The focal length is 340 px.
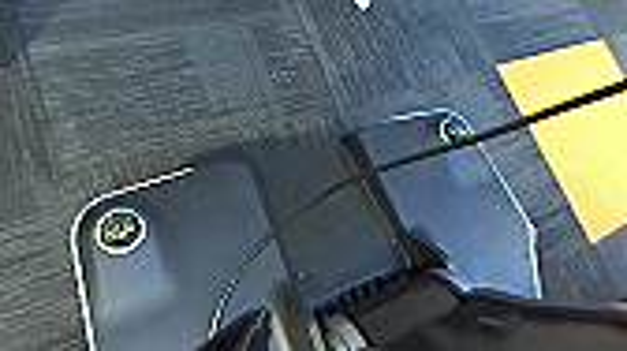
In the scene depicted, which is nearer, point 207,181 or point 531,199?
point 207,181

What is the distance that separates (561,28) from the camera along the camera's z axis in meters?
1.27

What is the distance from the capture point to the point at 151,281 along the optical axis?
0.40 m

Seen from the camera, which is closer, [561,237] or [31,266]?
[31,266]

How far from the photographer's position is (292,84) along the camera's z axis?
33.86 inches

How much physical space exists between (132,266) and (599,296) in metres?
1.23

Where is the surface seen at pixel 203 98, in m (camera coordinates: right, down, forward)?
(-0.245, -0.200, 0.776)

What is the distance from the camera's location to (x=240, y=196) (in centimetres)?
47.1

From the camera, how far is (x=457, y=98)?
102.0 centimetres

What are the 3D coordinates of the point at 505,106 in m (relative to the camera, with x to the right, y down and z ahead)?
(0.632, -0.253, 1.071)

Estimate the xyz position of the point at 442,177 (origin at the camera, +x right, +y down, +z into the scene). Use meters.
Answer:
(0.227, -0.013, 0.571)

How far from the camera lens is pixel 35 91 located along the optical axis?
669 mm

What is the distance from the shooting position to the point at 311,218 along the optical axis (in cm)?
49.8

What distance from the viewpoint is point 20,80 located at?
66.6cm

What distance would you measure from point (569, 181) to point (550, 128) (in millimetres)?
182

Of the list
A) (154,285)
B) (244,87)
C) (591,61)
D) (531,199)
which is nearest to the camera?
(154,285)

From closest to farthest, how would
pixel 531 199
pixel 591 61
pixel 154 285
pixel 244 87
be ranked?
1. pixel 154 285
2. pixel 244 87
3. pixel 531 199
4. pixel 591 61

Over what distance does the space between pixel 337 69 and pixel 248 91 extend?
0.26m

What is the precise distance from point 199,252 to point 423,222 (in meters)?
0.34

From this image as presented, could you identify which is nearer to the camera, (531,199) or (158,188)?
(158,188)

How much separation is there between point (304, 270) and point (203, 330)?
14.7 cm

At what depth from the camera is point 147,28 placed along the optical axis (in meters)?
0.78

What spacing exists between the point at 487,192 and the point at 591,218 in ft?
2.47
